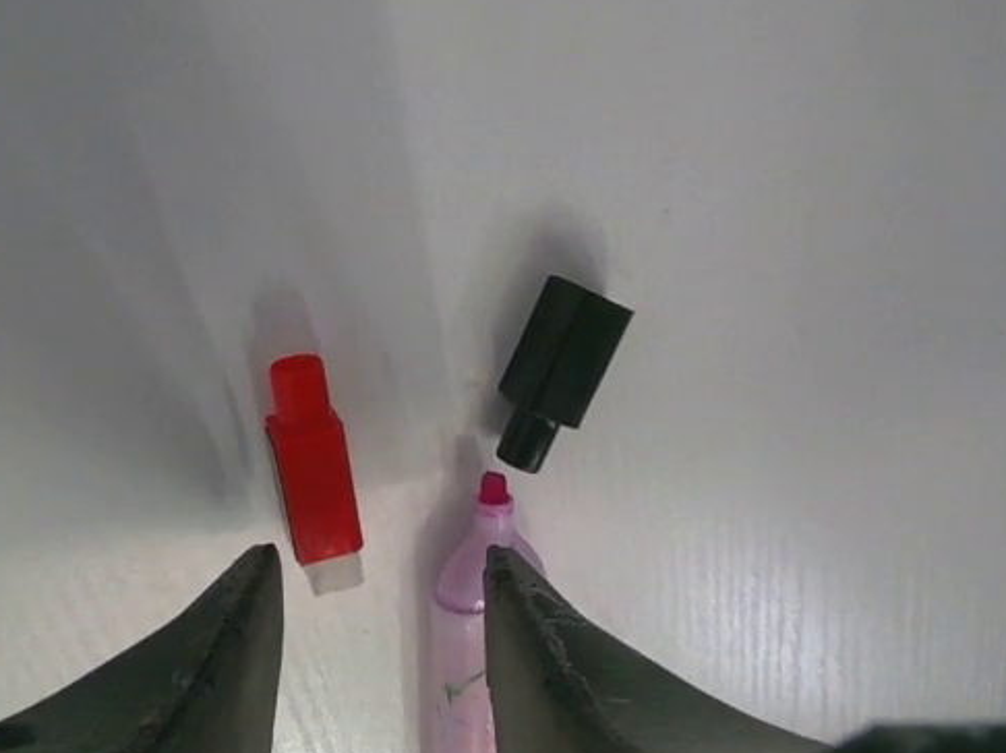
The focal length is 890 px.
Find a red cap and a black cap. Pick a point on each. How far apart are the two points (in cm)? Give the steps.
Red cap: at (305, 429), depth ≈ 14.5 cm
Black cap: at (572, 332), depth ≈ 15.0 cm
Gap across the image ≈ 4.8 cm
Depth gap = 15.0 - 14.5 = 0.5 cm
Straight-line distance = sqrt(gap across the image^2 + depth gap^2) = sqrt(4.8^2 + 0.5^2) = 4.8 cm
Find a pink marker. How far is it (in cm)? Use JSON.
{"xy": [462, 731], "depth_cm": 18.2}
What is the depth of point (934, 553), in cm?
21.2
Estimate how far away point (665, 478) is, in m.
0.180
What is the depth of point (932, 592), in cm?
21.7
